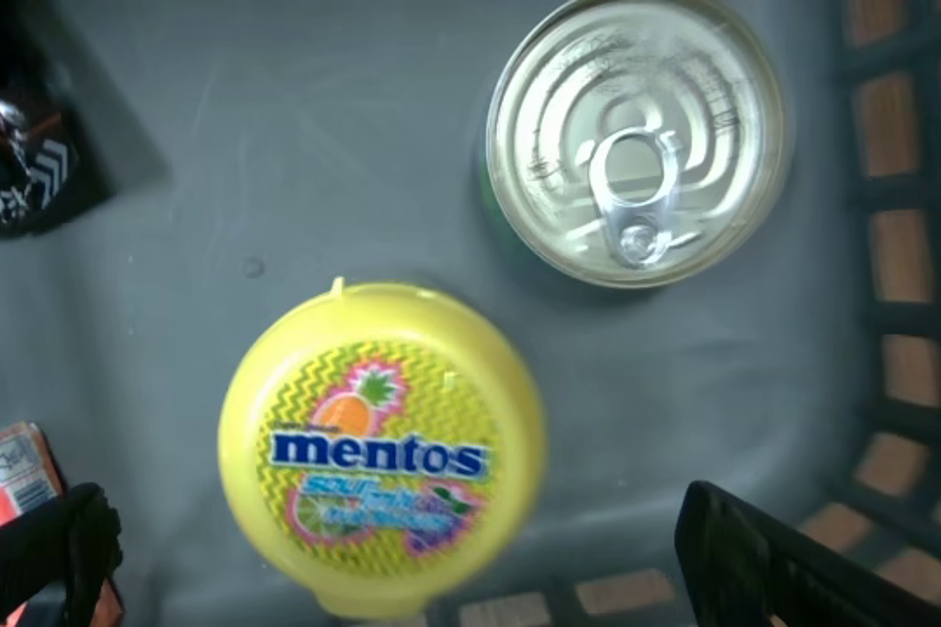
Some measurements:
For alignment with the can at (x=636, y=129), the direction of travel is right.
In the pointing direction, the distance still to close between the jaws and the can at (x=636, y=129) is 0.073 meters.
